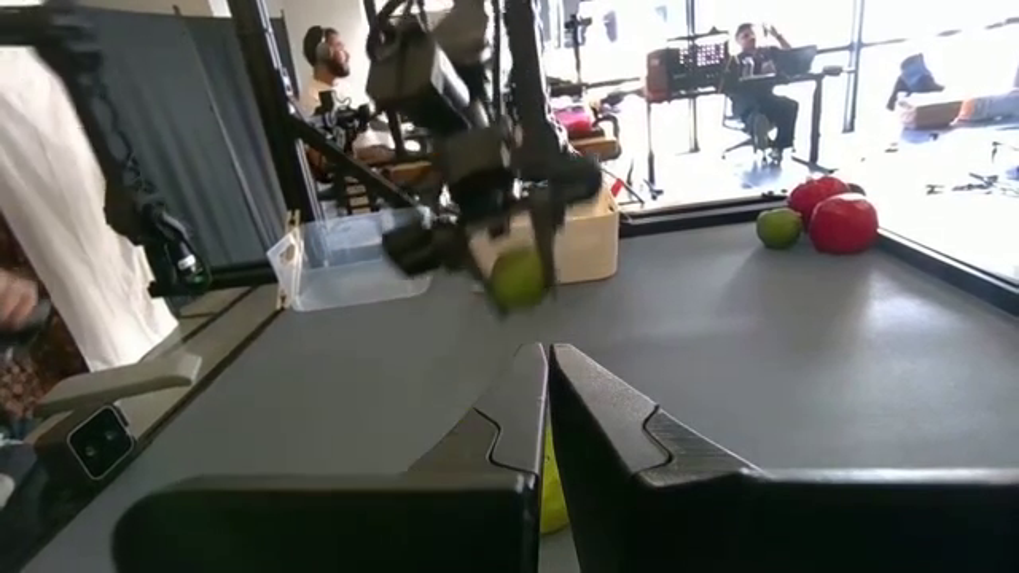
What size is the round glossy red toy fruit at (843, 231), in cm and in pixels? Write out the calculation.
Real span ≈ 6.4 cm
Edge pixels: (843, 194), (843, 253)
Apparent span = 253 − 194 = 59 px
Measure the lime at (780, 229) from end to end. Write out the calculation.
Real span ≈ 4.8 cm
Edge pixels: (757, 229), (801, 229)
Apparent span = 801 − 757 = 44 px
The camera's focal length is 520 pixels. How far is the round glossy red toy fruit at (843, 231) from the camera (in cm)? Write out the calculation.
Depth = focal length × real span ÷ apparent span = 520 × 6.4 ÷ 59 = 56.4 cm
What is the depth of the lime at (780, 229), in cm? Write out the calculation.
Depth = focal length × real span ÷ apparent span = 520 × 4.8 ÷ 44 = 56.7 cm
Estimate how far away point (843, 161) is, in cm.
321.4
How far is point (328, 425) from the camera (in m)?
0.430
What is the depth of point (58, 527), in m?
0.360
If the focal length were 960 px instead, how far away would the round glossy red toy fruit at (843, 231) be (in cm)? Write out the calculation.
Depth = focal length × real span ÷ apparent span = 960 × 6.4 ÷ 59 = 104.1 cm
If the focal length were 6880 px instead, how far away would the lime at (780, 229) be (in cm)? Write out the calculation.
Depth = focal length × real span ÷ apparent span = 6880 × 4.8 ÷ 44 = 750.5 cm
